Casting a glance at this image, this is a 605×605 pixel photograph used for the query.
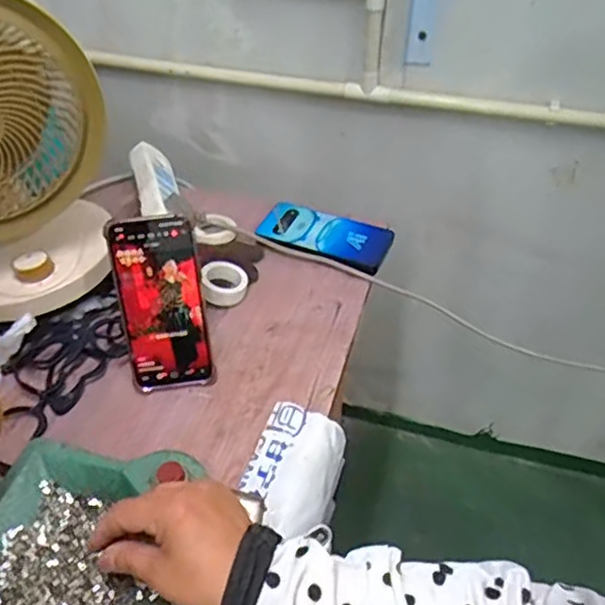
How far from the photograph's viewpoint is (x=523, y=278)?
108.5 centimetres

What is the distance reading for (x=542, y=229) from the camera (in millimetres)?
992

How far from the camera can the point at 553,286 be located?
3.534ft

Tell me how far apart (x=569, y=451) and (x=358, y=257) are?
890mm

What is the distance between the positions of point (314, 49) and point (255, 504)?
0.64m

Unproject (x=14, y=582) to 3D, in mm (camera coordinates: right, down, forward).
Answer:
(-194, 189, 406)

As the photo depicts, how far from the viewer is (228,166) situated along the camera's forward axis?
1.05 metres

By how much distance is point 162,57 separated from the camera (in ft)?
2.99

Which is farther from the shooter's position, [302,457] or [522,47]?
[522,47]

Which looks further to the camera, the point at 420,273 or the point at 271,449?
the point at 420,273

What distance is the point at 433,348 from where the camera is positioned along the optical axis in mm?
1257

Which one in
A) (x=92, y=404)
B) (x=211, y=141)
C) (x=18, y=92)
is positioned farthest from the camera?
(x=211, y=141)

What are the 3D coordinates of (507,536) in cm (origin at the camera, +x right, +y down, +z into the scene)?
(45.3, 51.7, 133.2)

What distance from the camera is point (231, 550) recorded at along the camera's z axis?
0.36 meters

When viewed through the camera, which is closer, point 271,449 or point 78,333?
point 271,449

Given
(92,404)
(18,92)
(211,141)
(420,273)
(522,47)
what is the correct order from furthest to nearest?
(420,273)
(211,141)
(522,47)
(92,404)
(18,92)

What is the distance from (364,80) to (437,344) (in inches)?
23.73

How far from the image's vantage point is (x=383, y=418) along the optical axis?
142.6 cm

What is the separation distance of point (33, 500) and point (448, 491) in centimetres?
109.8

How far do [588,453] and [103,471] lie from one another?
1.17 meters

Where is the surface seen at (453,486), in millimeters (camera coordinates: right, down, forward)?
(343, 418, 1368)

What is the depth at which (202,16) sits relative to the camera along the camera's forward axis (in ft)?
2.80

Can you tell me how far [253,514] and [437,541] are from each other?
1.01m
